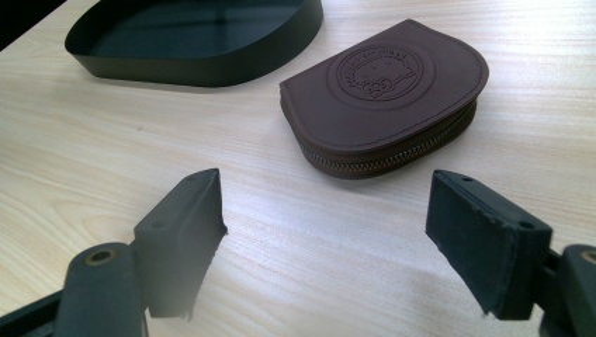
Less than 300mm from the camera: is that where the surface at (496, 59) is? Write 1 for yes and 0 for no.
1

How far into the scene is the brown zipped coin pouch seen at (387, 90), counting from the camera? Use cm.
approx. 16.2cm

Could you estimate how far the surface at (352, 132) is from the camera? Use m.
approx. 0.152m

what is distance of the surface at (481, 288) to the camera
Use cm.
approx. 7.6cm

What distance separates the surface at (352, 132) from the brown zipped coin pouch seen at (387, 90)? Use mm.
approx. 33mm

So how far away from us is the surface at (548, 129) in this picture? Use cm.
approx. 15.4cm

